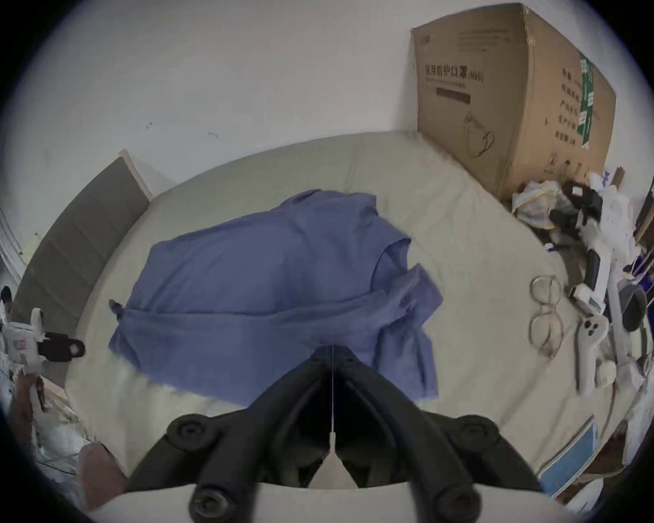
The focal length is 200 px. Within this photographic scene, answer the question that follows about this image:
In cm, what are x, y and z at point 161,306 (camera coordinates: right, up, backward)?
(-34.0, -9.0, -32.2)

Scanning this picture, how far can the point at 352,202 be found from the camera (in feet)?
1.164

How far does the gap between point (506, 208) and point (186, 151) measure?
4.138ft

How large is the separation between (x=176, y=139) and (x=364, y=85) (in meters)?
0.898

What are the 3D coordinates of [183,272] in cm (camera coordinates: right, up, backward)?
(-30.6, -2.4, -36.7)

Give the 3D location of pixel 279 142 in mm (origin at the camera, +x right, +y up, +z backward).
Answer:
(-215, 531, -796)

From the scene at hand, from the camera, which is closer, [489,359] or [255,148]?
[489,359]

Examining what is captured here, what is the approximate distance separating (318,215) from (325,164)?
0.955 feet

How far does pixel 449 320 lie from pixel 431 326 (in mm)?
27

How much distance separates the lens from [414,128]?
739mm

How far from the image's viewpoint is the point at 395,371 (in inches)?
7.52

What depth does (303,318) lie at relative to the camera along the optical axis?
0.822ft

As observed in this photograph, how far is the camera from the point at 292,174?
1.827 ft

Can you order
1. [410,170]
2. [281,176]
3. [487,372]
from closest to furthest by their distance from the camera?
[487,372] → [410,170] → [281,176]

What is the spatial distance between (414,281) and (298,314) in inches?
6.16

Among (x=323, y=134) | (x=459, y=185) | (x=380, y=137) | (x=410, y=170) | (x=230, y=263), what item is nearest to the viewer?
(x=230, y=263)

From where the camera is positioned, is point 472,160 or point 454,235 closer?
point 454,235

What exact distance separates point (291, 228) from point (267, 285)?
0.117 m

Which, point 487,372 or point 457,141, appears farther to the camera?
point 457,141

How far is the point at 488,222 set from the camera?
313 millimetres

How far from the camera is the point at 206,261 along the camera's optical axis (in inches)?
14.63

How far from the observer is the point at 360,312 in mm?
234

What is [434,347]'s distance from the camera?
0.673 ft
